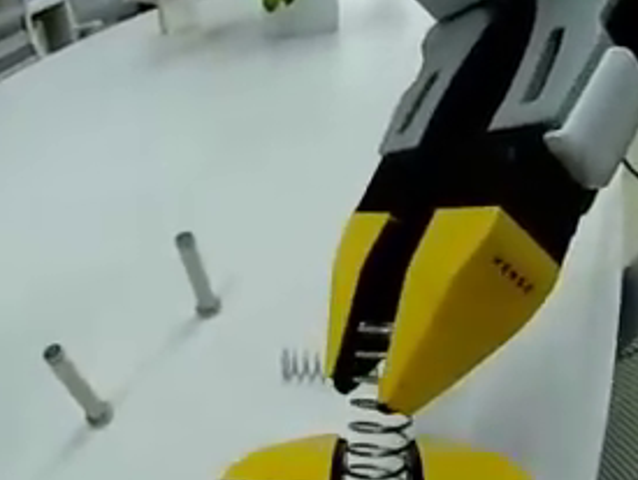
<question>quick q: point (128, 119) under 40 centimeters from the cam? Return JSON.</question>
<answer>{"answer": false}</answer>
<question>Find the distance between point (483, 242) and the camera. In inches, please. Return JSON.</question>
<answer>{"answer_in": 3.6}</answer>
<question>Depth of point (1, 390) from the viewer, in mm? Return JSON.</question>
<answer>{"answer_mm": 266}</answer>
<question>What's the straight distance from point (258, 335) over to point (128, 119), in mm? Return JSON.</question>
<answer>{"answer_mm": 421}</answer>
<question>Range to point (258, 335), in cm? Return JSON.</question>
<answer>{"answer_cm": 28.9}</answer>
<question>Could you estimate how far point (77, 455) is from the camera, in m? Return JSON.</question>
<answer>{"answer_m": 0.230}</answer>
